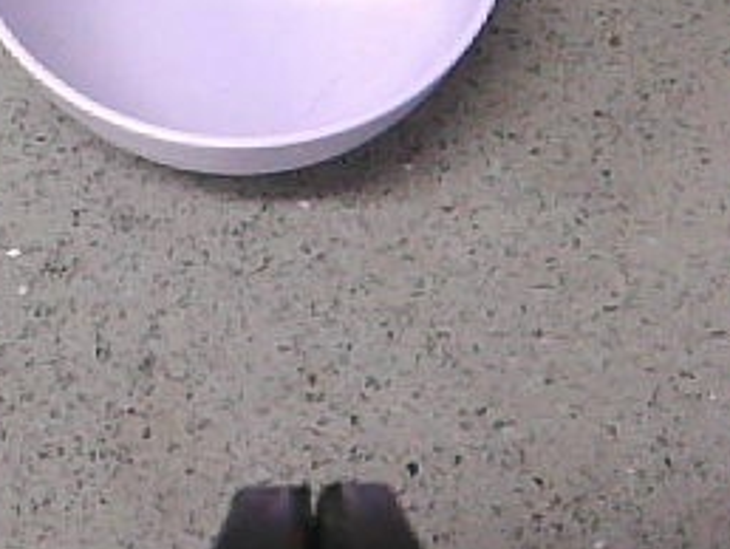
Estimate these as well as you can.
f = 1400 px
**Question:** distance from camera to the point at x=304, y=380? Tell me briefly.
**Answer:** 35.3 cm from the camera.

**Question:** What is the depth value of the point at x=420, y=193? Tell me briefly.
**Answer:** Somewhere near 37.5 cm.

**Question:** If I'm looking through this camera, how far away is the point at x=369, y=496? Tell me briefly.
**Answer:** Roughly 11.5 cm from the viewpoint.

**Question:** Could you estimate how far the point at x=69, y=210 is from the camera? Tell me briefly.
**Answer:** 36.5 cm from the camera.

